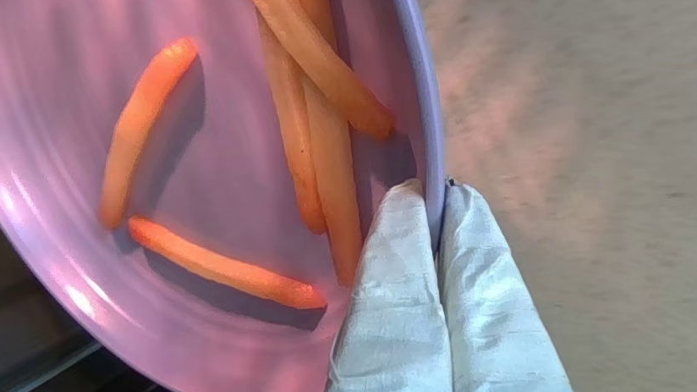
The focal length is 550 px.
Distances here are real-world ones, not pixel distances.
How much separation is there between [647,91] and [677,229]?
58mm

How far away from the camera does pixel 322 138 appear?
152mm

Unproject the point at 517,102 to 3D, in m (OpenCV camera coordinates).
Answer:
(0.073, -0.040, 0.235)

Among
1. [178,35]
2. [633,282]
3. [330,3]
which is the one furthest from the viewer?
[633,282]

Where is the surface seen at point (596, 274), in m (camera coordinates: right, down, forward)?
(0.113, 0.036, 0.240)

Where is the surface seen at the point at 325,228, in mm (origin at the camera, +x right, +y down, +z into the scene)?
(-7, 10, 171)

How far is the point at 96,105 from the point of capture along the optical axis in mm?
203

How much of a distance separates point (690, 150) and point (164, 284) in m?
0.21

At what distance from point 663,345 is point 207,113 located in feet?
0.71

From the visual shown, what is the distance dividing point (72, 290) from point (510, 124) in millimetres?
190

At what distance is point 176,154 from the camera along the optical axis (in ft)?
0.66

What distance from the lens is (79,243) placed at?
21.2 cm

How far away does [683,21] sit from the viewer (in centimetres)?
19.4

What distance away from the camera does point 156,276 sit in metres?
0.21

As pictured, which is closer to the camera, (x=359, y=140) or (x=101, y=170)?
(x=359, y=140)

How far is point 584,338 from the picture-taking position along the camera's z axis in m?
0.25

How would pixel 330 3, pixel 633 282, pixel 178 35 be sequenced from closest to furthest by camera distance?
pixel 330 3, pixel 178 35, pixel 633 282

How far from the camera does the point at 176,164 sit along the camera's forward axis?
202 millimetres

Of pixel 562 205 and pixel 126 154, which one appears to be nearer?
pixel 126 154

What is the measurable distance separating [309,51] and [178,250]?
99 millimetres

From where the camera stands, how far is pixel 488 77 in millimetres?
239

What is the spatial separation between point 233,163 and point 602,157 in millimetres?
149

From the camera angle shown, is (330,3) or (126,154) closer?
(330,3)
